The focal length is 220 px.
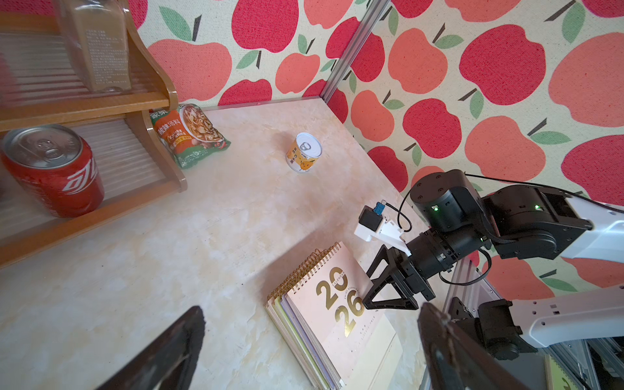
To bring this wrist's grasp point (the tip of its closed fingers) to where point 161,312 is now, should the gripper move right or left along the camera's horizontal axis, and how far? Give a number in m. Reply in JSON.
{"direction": "left", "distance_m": 0.195}

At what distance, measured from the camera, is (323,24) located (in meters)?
0.614

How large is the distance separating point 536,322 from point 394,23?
2.516ft

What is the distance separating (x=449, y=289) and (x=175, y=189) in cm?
70.9

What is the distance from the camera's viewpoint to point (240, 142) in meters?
0.516

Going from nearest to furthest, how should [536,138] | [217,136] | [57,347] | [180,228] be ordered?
1. [57,347]
2. [180,228]
3. [217,136]
4. [536,138]

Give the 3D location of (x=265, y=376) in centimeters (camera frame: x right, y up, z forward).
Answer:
(-6.0, -24.6, 30.9)

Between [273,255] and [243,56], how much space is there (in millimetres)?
440

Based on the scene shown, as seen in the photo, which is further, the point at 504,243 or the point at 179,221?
the point at 179,221

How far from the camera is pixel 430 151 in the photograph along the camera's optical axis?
2.328ft

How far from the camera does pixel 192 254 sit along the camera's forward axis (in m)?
0.344

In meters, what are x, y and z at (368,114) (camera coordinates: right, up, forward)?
(0.222, 0.265, 0.808)

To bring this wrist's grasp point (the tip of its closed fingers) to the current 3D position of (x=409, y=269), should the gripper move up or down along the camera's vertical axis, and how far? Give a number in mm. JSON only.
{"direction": "down", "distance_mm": 56}

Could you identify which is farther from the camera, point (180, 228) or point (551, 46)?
point (551, 46)

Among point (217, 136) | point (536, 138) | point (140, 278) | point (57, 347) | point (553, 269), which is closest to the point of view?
point (57, 347)

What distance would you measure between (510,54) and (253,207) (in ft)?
2.295

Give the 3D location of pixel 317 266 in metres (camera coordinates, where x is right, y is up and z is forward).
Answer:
(0.015, -0.116, 0.358)

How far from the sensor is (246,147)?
0.518 meters

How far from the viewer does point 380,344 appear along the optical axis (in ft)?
1.160

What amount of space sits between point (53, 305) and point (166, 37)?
0.407 m

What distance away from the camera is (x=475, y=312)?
0.598 m

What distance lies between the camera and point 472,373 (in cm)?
6.5

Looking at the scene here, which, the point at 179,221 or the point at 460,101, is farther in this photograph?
the point at 460,101

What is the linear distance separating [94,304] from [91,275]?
0.035 metres

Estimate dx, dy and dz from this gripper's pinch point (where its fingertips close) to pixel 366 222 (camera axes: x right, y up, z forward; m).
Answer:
(0.091, 0.005, 0.247)

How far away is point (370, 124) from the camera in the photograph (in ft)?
2.668

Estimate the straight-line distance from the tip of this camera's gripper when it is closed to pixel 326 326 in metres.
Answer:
0.258
